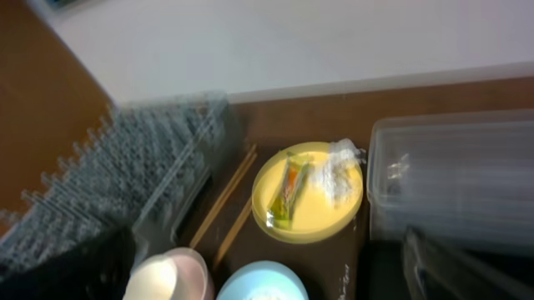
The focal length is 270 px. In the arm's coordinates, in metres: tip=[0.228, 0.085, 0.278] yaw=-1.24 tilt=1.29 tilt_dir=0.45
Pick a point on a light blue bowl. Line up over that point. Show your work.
Light blue bowl: pixel (262, 275)
Going straight down, the gripper lands: below the picture
Gap right in the picture ≈ -0.103 m
Gap up in the picture ≈ 0.100 m
Picture right, in the arm's axes = (cos(yaw), sin(yaw)) = (cos(-1.24), sin(-1.24)) = (0.325, -0.946)
Picture up, in the arm's axes = (-sin(yaw), cos(yaw)) = (0.946, 0.325)
Move = gap right × picture right + gap up × picture up = -0.103 × (0.325, -0.946) + 0.100 × (0.946, 0.325) = (0.061, 0.130) m
Target = tip + move = (0.228, 0.085) + (0.061, 0.130) = (0.289, 0.215) m
Length of the move = √(0.061² + 0.130²) = 0.144 m
Lined up before moving (within 0.02 m)? 0.144 ≥ 0.02, so no
